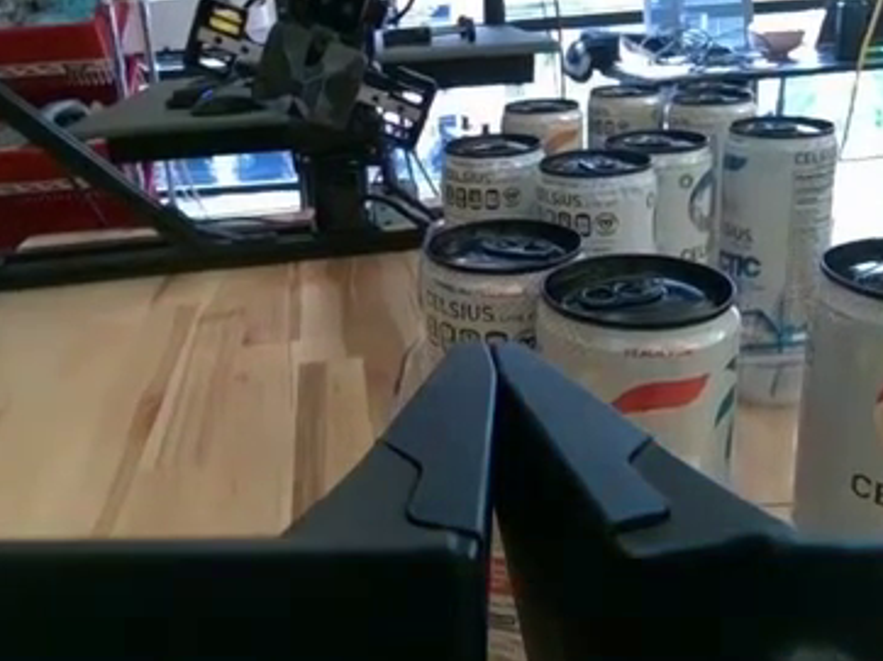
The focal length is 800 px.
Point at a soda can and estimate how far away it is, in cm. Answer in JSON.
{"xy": [779, 152], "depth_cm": 40.6}
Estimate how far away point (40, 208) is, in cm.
233.4
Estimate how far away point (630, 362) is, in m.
0.20
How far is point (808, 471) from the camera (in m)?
0.24
